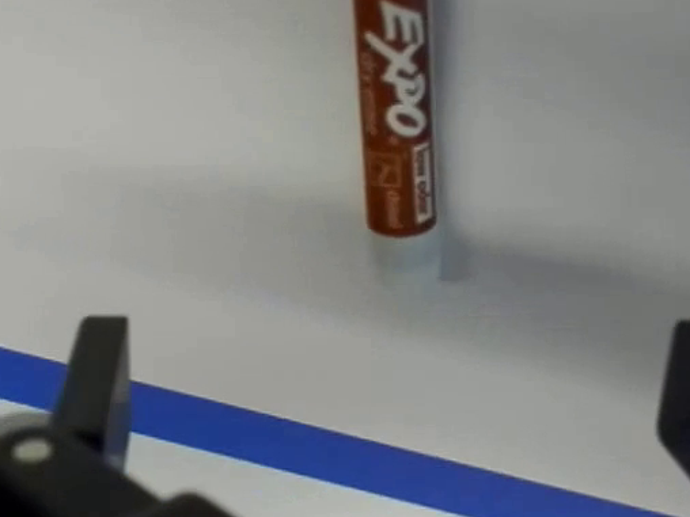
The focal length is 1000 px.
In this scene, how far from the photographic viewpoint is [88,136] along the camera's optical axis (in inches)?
10.10

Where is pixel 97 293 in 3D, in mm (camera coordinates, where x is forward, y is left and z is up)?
(289, 74, -11)

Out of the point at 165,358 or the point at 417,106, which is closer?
the point at 417,106

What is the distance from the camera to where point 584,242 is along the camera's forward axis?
0.27m

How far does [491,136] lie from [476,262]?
0.127 ft

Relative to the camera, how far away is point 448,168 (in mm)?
256

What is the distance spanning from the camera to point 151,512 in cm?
9.6

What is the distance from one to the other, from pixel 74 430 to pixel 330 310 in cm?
16.8

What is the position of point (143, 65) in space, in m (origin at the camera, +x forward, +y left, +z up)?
(0.243, 0.050, 0.048)

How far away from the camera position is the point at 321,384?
30.4cm

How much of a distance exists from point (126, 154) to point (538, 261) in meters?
0.11

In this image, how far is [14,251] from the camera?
282mm

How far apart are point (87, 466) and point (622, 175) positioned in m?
0.18

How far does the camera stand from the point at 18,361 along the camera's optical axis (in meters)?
0.31

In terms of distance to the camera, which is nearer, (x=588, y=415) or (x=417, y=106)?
(x=417, y=106)

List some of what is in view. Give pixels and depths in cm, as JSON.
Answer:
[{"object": "table", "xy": [33, 23], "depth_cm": 23.8}]

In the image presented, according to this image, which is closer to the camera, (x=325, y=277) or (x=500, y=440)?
(x=325, y=277)

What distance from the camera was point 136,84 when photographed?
24.6cm
